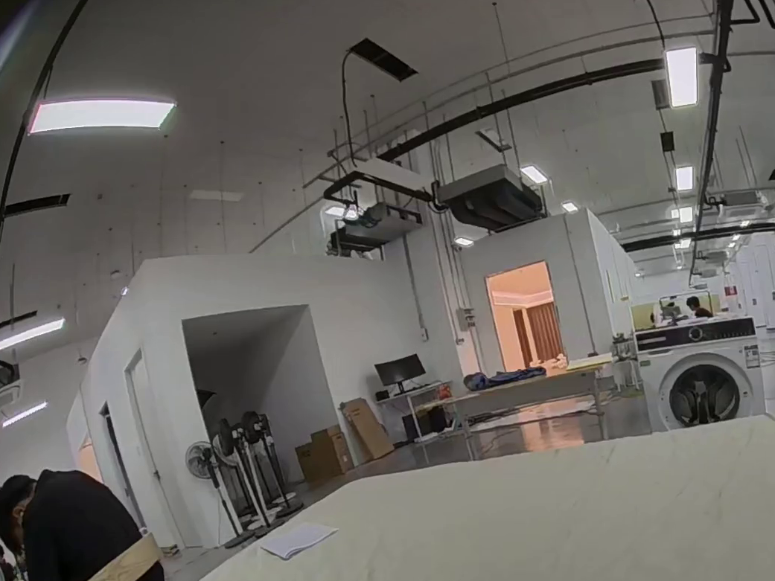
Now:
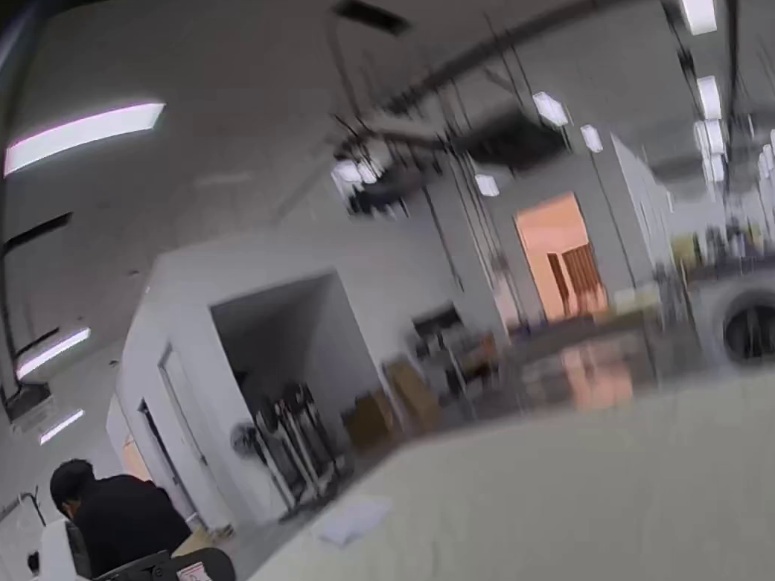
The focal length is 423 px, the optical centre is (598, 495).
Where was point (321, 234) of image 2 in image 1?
[299, 267]
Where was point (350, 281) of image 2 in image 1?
[320, 318]
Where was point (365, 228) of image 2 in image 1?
[341, 267]
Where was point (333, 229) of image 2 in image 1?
[311, 264]
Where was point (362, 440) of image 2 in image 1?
[314, 477]
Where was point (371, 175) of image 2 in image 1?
[354, 214]
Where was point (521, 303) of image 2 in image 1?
[483, 358]
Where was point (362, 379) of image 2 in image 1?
[321, 416]
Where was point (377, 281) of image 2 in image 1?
[347, 321]
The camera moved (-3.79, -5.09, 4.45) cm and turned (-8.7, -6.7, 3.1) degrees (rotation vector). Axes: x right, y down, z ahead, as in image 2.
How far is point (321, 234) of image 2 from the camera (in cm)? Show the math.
Match in image 1: (299, 267)
Lens distortion: too large to triangulate
Estimated depth ≈ 411.2 cm
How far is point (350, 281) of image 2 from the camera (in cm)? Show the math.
Match in image 1: (320, 318)
Lens distortion: too large to triangulate
Estimated depth ≈ 461.1 cm
